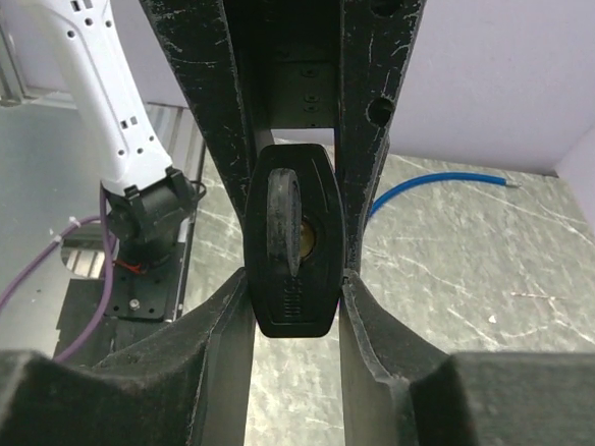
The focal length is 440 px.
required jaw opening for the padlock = 3 centimeters
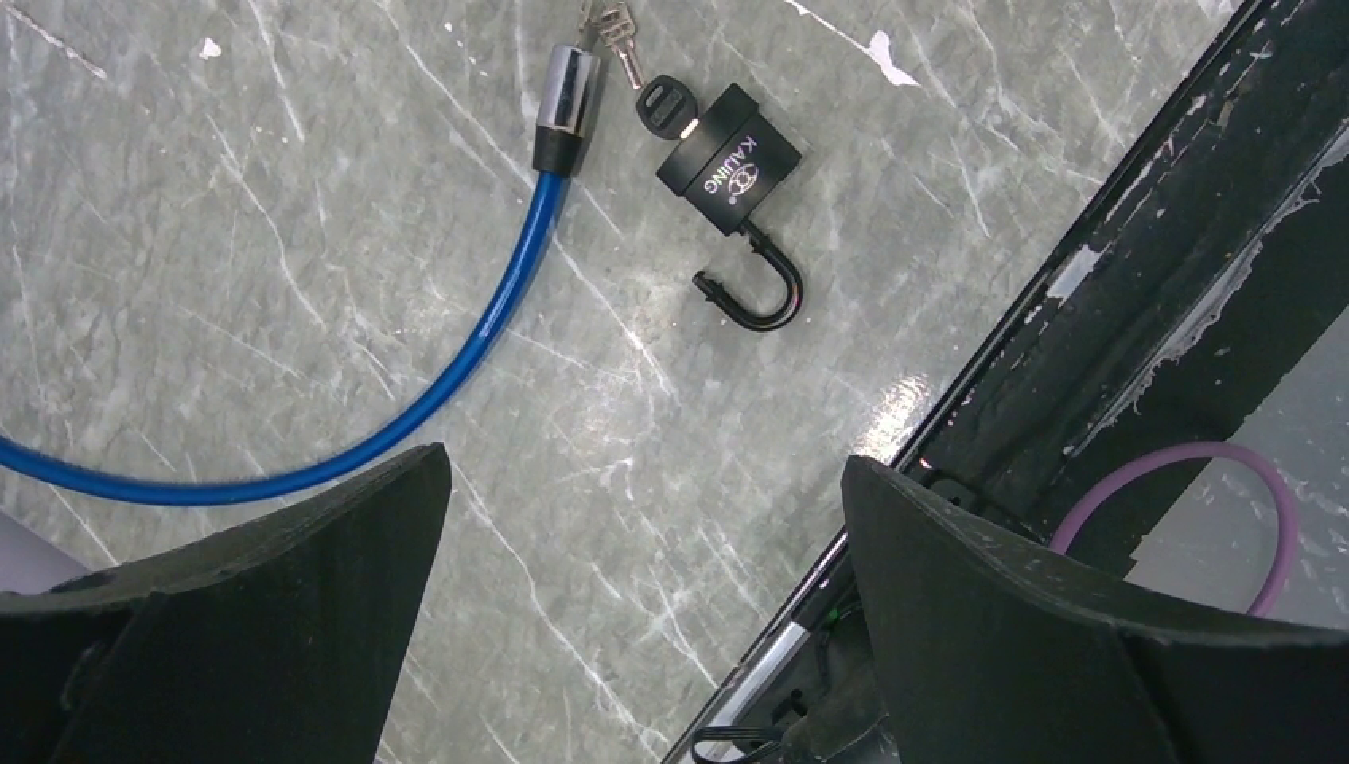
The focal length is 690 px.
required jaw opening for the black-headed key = 3 centimeters
